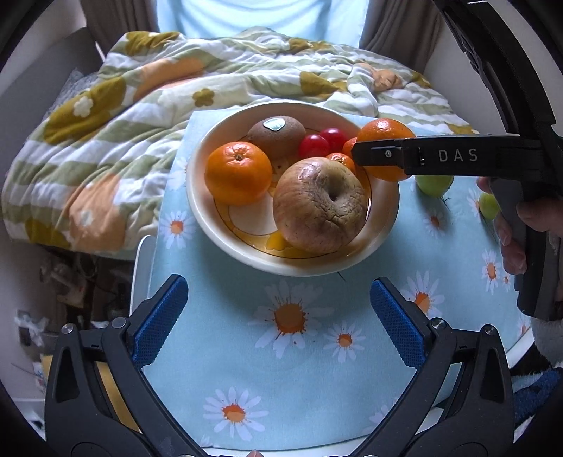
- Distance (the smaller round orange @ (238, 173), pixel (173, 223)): 3.4 inches
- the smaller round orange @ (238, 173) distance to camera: 6.4 inches
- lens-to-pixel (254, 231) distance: 7.4 inches
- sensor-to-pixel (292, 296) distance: 6.7 inches
